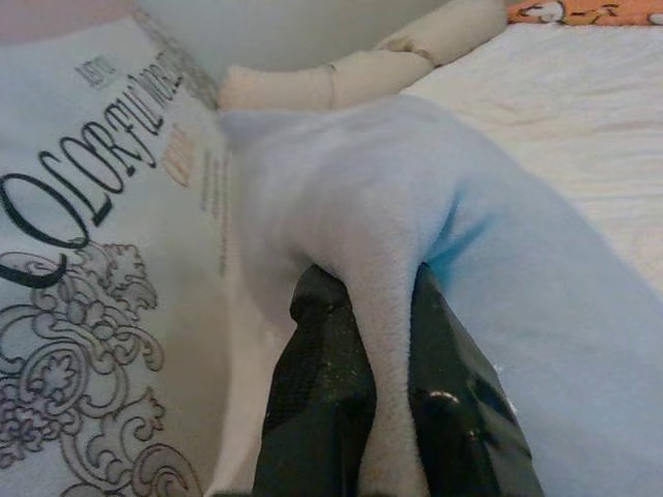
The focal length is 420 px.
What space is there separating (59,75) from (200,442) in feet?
1.07

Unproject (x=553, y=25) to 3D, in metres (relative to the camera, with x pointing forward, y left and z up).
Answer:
(0.925, -0.485, 0.501)

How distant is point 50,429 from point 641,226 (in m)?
0.50

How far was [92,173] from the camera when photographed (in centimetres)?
30.3

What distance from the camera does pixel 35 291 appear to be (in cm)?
20.4

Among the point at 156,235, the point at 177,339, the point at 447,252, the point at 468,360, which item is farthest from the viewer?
the point at 156,235

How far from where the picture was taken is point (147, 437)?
0.21 m

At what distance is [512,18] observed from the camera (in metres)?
1.04

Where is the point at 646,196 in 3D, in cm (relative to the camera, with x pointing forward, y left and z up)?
(44.9, -33.5, 6.0)

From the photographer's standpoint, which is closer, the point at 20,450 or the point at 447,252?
the point at 447,252

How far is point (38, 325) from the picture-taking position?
0.640 ft

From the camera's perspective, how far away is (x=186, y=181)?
1.473 ft

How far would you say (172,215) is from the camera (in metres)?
0.37

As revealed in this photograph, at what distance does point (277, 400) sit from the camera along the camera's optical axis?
6.0 cm

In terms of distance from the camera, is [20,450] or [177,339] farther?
[177,339]

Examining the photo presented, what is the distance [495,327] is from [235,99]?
2.980ft

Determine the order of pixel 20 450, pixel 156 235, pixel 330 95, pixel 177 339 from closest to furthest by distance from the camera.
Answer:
1. pixel 20 450
2. pixel 177 339
3. pixel 156 235
4. pixel 330 95

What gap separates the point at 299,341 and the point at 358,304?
0.01 m

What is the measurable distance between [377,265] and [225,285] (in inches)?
13.03

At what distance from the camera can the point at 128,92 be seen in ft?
1.51

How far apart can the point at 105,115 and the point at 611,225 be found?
1.665 feet

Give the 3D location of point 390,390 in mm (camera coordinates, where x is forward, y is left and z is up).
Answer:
(61, -8, -20)

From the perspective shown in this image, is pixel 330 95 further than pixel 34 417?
Yes
